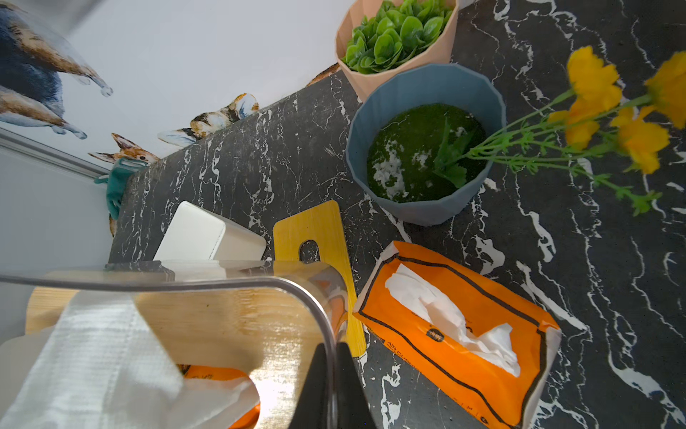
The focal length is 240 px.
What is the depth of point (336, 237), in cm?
36.5
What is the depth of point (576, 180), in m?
0.26
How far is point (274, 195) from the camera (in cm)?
44.5
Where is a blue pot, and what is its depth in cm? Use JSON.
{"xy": [448, 84], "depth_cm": 23.9}
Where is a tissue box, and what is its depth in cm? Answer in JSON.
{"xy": [498, 397], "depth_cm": 18.3}
